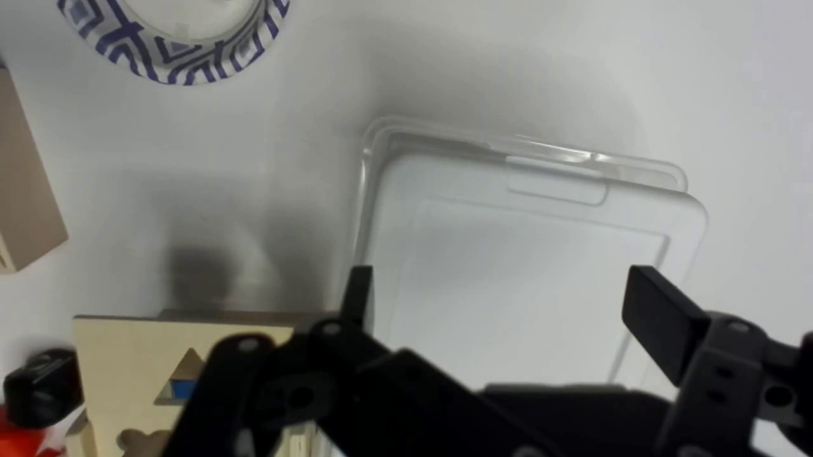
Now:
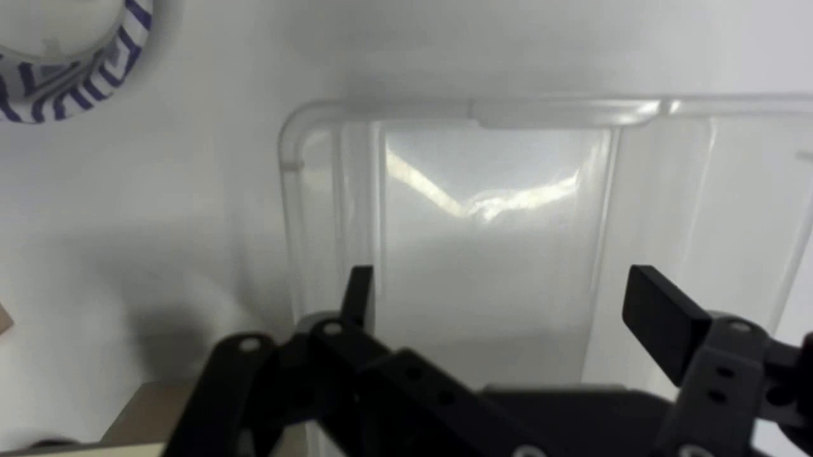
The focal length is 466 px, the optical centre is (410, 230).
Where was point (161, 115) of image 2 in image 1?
[248, 96]
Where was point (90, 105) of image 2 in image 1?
[214, 80]
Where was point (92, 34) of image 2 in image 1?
[216, 28]
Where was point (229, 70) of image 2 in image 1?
[309, 75]
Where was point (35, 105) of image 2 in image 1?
[173, 71]
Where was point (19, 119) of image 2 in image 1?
[156, 79]
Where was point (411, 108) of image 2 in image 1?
[431, 129]
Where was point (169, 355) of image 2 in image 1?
[194, 287]
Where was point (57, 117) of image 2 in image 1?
[186, 83]
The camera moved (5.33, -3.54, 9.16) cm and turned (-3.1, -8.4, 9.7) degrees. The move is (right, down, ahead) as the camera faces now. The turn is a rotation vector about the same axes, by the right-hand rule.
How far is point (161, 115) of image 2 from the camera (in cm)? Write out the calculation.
Match in image 1: (248, 96)
Lens distortion: small
With the camera's turn undone = (248, 96) rotated by (3.1, 8.4, -9.7) degrees = (298, 98)
Disparity in x = 298 − 161 = 137 px
Pixels from centre = 298 − 410 = -112 px
Depth = (focal length × move right − pixels from centre × move ahead) / disparity = (466 × 5.33 − (-112) × 9.16) / 137 = (2483.78 − (-1025.92)) / 137 = 3509.7 / 137 = 25.6 cm
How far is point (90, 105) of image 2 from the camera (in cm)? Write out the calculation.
Match in image 1: (214, 80)
Lens distortion: small
With the camera's turn undone = (214, 80) rotated by (3.1, 8.4, -9.7) degrees = (264, 89)
Disparity in x = 264 − 90 = 174 px
Pixels from centre = 264 − 410 = -146 px
Depth = (focal length × move right − pixels from centre × move ahead) / disparity = (466 × 5.33 − (-146) × 9.16) / 174 = (2483.78 − (-1337.36)) / 174 = 3821.14 / 174 = 22.0 cm
